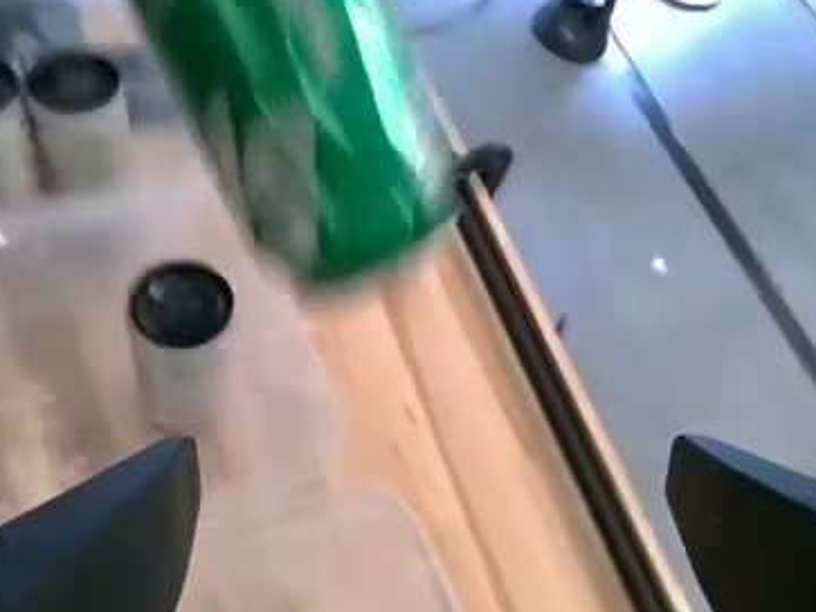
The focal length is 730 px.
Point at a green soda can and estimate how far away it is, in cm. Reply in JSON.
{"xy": [268, 25], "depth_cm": 17.5}
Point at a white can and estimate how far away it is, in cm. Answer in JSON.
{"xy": [178, 304], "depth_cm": 37.7}
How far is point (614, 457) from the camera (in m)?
0.564
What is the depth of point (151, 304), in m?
0.374
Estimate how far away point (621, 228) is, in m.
1.971
